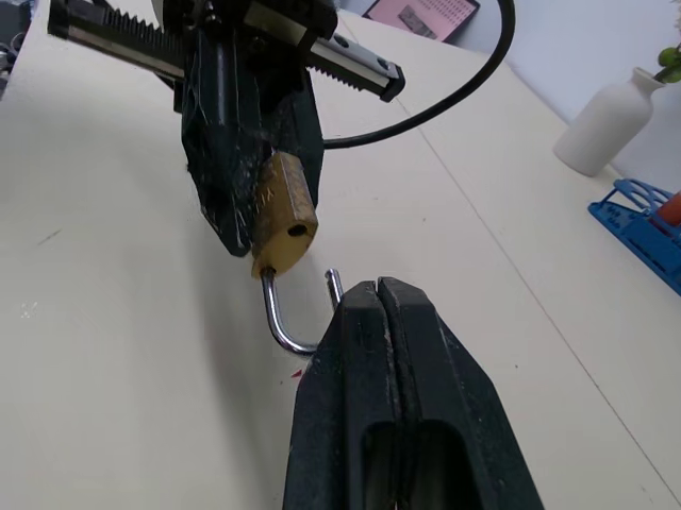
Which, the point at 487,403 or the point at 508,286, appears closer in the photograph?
the point at 487,403

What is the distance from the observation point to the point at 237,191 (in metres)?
0.099

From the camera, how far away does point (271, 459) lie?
188 mm

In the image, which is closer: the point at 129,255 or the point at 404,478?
the point at 404,478

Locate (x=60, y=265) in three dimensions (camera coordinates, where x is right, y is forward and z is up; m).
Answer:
(-0.141, 0.213, -0.005)

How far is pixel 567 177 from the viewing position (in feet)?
1.818

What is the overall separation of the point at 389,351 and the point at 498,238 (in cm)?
34.0

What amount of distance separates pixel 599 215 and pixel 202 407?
1.648 ft

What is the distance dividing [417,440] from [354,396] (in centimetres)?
1.0

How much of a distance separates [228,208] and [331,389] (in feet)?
0.174

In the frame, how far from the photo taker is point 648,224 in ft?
1.552

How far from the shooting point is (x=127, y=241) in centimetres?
23.6

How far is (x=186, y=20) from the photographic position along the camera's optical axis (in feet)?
0.419

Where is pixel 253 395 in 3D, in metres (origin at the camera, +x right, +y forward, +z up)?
(-0.040, 0.205, -0.069)

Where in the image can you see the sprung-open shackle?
(272,309)

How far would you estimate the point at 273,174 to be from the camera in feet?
0.334

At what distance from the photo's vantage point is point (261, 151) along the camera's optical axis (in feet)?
0.348

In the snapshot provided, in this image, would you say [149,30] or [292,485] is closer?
[292,485]
